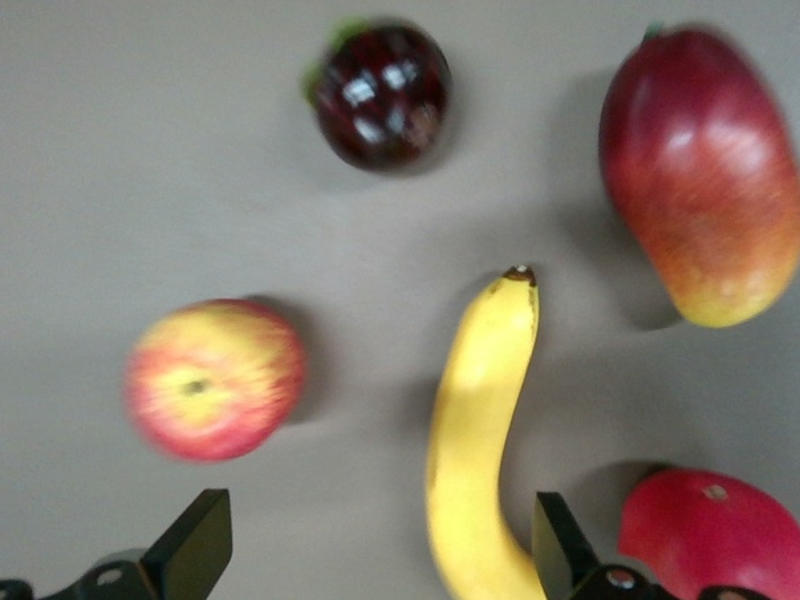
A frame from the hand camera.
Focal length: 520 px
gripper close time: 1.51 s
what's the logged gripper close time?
The gripper close time is 1.51 s.
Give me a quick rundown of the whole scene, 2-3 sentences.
Several fruits or fruit replicas are spread out on a plain grey surface, including a long yellow curved one, a glossy dark purple round one and some in red and yellow tones. Two black gripper fingers reach in from the bottom edge. Nothing appears to be stacked.
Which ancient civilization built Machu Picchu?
Machu Picchu was built by the Inca civilization.
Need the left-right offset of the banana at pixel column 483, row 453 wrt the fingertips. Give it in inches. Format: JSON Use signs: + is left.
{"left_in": -1.6}
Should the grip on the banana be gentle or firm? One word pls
Gentle
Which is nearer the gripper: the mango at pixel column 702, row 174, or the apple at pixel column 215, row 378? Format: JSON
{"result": "apple"}
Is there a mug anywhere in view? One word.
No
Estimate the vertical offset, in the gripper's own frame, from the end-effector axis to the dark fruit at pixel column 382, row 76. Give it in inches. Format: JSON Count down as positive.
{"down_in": -6.2}
